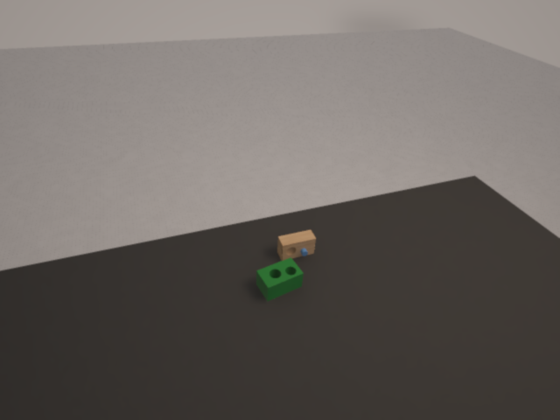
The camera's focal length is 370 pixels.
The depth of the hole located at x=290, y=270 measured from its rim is 1.8 cm.
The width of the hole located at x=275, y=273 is 2.3 cm.
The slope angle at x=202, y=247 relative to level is 0°.
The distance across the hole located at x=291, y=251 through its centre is 2.3 cm.
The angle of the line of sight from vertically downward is 51°.
